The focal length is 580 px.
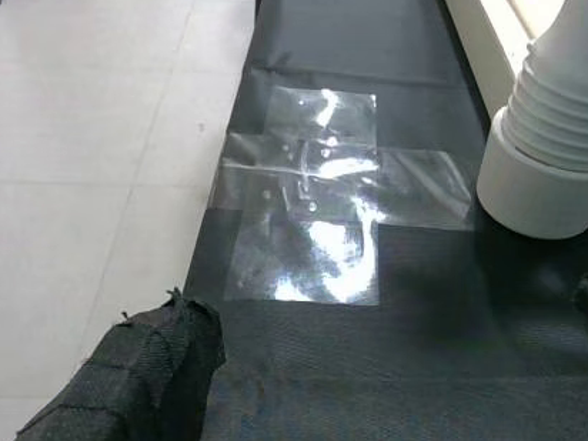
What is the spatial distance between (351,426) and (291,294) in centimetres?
5.5

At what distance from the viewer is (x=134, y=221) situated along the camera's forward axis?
1.23 meters

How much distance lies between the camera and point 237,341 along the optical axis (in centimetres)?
19.1

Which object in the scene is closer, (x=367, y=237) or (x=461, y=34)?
(x=367, y=237)

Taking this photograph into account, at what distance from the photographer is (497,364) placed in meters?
0.18

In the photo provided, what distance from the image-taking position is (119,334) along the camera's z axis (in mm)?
82

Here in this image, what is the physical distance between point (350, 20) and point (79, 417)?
356 millimetres

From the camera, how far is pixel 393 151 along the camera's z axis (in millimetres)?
273

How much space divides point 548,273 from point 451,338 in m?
0.05

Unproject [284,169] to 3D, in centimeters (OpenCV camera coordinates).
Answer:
(-0.3, -2.2, 26.2)

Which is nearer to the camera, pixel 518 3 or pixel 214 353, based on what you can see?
pixel 214 353

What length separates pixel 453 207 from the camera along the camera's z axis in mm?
242

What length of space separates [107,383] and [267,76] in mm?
274

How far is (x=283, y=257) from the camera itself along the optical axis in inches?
8.68

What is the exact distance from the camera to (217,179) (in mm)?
259

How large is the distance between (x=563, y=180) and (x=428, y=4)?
24.7 centimetres

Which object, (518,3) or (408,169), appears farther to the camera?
(518,3)

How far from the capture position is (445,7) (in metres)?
0.40

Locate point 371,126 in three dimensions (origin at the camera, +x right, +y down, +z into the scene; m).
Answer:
(0.039, -0.047, 0.290)

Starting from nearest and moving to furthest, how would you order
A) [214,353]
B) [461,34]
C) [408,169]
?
1. [214,353]
2. [408,169]
3. [461,34]

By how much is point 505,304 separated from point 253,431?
10.0cm

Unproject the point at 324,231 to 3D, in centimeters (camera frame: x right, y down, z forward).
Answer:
(1.3, 0.5, 23.1)

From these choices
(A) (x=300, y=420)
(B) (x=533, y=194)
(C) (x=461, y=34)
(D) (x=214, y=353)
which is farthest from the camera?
(C) (x=461, y=34)
